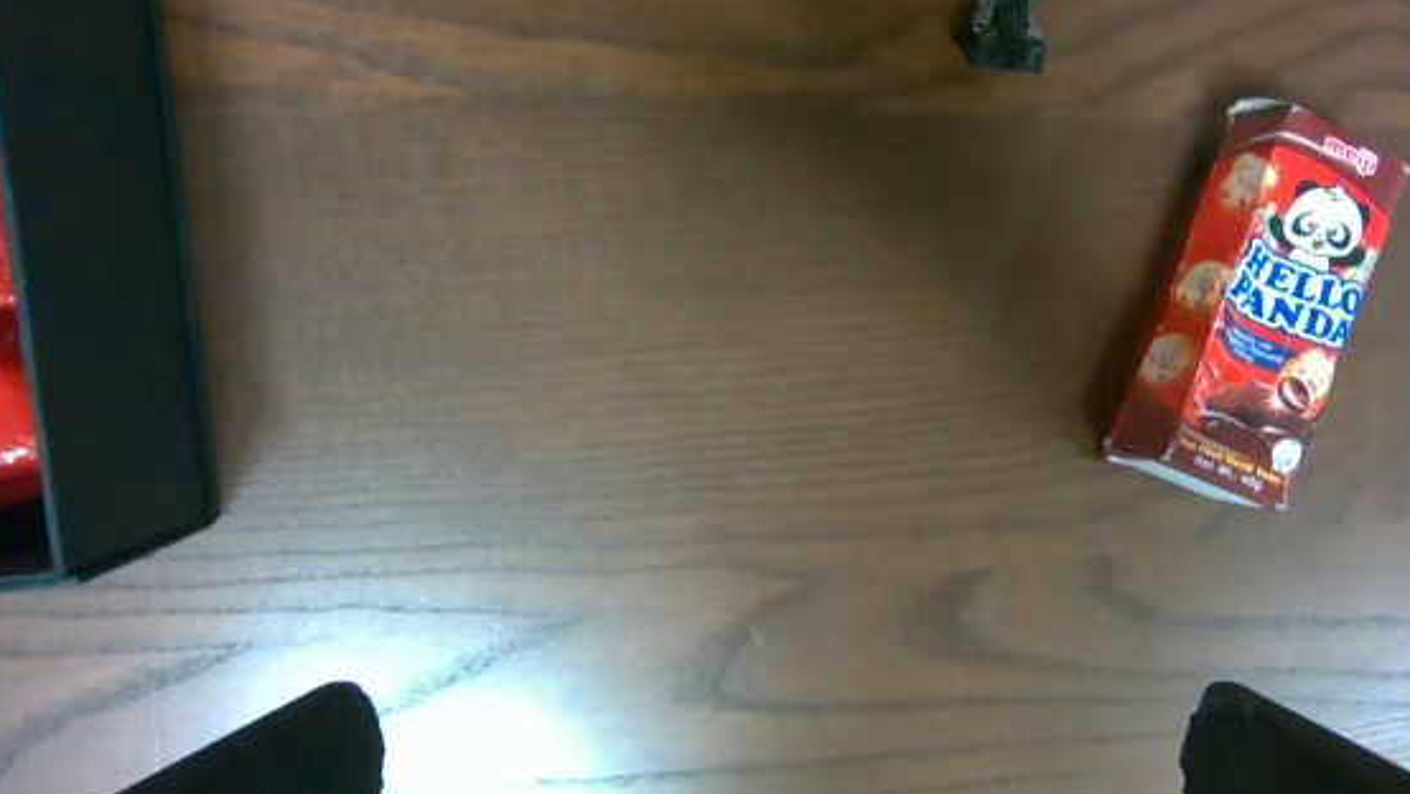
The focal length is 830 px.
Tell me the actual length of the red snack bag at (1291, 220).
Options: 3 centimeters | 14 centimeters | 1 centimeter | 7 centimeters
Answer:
14 centimeters
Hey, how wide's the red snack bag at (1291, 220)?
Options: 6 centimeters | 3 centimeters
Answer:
6 centimeters
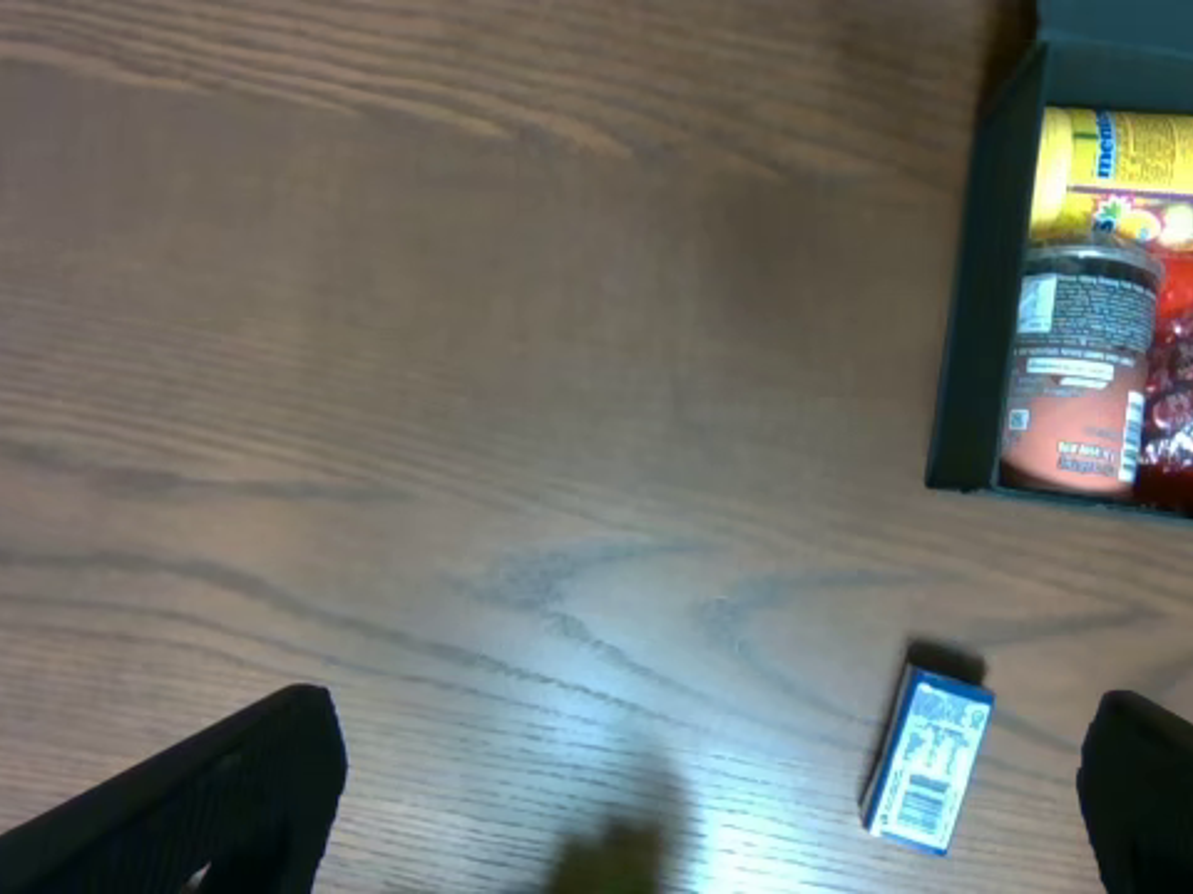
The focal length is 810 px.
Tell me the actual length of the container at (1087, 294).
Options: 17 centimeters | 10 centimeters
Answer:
10 centimeters
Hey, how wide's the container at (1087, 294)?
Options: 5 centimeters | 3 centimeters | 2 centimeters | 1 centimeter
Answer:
5 centimeters
